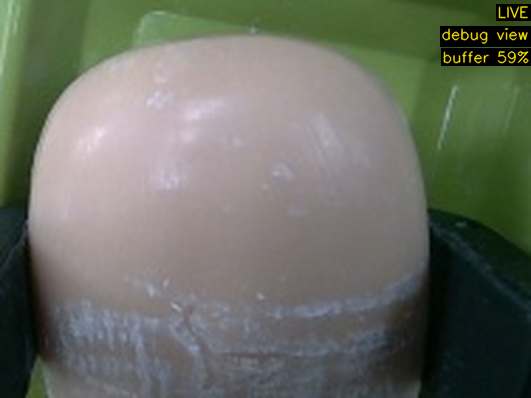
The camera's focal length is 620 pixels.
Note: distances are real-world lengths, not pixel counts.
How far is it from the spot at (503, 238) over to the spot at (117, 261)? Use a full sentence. A straight line from the spot at (503, 238) to the spot at (117, 261) would be 55 mm long.
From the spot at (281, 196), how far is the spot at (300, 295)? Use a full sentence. A string stretched from the spot at (281, 196) to the spot at (300, 295) would measure 11 mm.
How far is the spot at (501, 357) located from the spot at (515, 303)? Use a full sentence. Taking depth into account, the spot at (501, 357) and the spot at (515, 303) are 6 mm apart.
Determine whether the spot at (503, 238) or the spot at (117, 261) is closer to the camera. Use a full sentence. For the spot at (503, 238) versus the spot at (117, 261), closer to the camera is the spot at (117, 261).
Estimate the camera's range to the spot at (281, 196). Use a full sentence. The range from the camera to the spot at (281, 196) is 68 mm.
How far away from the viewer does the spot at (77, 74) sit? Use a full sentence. The z-distance from the camera to the spot at (77, 74) is 101 mm.
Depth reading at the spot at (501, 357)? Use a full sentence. In camera coordinates, the spot at (501, 357) has a depth of 72 mm.
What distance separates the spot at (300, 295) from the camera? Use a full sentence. The camera is separated from the spot at (300, 295) by 69 mm.
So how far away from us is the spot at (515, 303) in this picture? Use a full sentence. The z-distance from the camera to the spot at (515, 303) is 71 mm.
